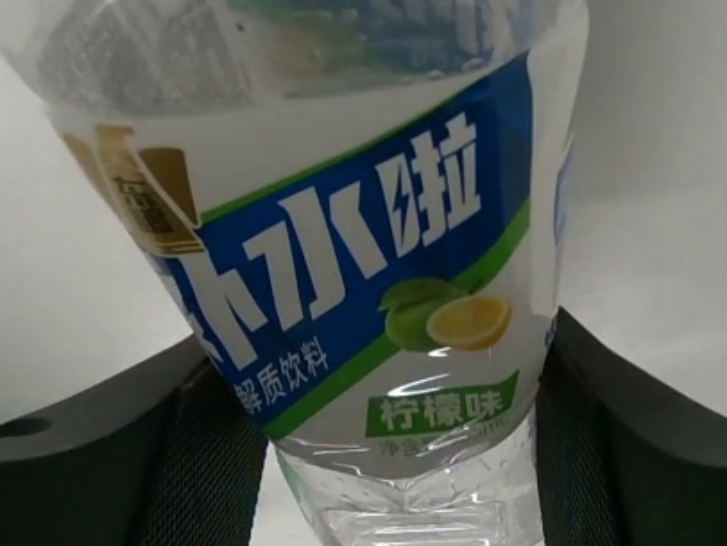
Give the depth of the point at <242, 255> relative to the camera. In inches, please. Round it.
3 inches
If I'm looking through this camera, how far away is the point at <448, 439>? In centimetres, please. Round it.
11 centimetres
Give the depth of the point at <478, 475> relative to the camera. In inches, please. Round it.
5 inches
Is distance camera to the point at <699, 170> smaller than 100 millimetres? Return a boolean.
false
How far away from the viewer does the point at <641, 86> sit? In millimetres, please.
138 millimetres
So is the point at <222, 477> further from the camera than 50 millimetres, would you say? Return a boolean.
true
